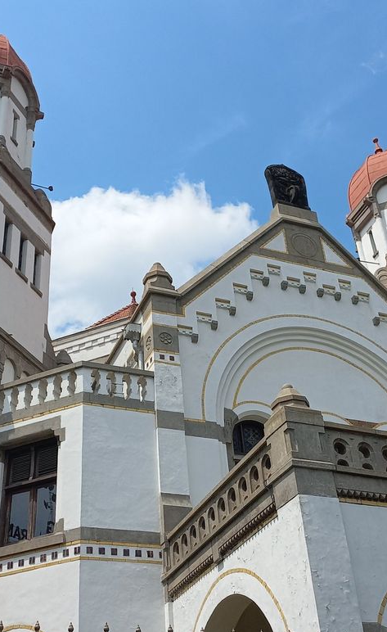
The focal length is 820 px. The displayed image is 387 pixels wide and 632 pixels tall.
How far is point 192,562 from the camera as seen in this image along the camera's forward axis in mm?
15358

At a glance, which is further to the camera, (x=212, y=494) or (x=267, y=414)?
(x=267, y=414)

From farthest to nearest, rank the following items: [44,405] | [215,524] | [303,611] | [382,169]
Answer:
[382,169] → [44,405] → [215,524] → [303,611]

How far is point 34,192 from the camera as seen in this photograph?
86.9ft

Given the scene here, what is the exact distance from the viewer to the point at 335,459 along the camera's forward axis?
12.5m

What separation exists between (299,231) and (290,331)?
3663mm

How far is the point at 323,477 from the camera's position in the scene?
39.3ft

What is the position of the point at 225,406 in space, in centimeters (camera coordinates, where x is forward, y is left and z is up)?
(1960, -75, -213)

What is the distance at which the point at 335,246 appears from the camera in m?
24.1

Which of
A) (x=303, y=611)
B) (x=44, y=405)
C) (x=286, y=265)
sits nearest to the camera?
(x=303, y=611)

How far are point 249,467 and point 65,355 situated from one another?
13562mm

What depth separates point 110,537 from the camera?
16847mm

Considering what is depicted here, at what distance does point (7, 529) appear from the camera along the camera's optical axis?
17880mm

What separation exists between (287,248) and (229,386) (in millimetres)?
5212

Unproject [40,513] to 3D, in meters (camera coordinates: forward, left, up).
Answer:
(17.82, 3.27, -4.22)

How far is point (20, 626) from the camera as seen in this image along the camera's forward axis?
16195 millimetres

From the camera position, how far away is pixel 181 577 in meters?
15.8

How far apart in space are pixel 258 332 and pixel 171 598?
7286mm

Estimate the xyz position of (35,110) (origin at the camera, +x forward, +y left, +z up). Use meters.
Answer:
(28.35, 5.48, 7.11)

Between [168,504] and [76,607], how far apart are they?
9.38 feet

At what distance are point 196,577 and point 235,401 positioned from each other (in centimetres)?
557

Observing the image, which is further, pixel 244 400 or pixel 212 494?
pixel 244 400

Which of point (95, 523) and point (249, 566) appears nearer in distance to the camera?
point (249, 566)
